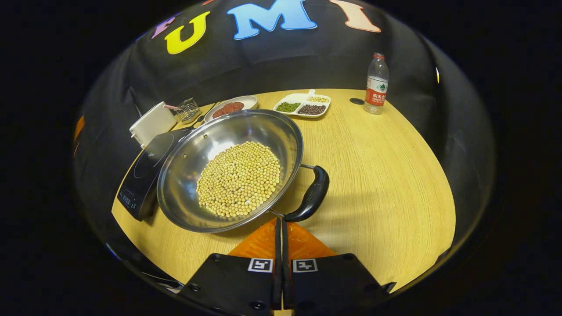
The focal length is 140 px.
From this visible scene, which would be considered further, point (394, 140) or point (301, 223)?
point (394, 140)

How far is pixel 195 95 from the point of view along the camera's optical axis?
61.8cm

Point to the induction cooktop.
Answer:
(142, 169)

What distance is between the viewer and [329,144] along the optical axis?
28.2 centimetres

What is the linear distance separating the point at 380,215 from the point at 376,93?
13.41 inches

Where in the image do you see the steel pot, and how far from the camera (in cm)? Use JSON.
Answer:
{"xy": [189, 162], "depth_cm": 26.1}

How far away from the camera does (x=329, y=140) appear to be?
29.2cm

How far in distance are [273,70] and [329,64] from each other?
245 millimetres

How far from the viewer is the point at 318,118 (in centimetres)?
36.0

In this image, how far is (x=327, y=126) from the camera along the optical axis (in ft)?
1.073

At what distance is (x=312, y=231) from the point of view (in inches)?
6.55

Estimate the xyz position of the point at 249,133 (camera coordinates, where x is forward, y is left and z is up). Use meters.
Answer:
(0.293, 0.072, 0.069)

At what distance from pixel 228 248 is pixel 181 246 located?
0.350ft

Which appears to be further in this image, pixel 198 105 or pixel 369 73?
pixel 198 105

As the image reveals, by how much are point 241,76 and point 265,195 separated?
635mm

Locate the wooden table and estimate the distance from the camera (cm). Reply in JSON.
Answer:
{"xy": [377, 175], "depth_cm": 20.5}

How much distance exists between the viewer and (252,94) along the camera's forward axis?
61.2cm

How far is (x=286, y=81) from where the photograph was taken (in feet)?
1.777

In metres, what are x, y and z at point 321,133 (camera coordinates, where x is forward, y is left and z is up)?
(0.312, -0.090, 0.073)

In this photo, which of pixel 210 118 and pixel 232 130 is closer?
pixel 232 130
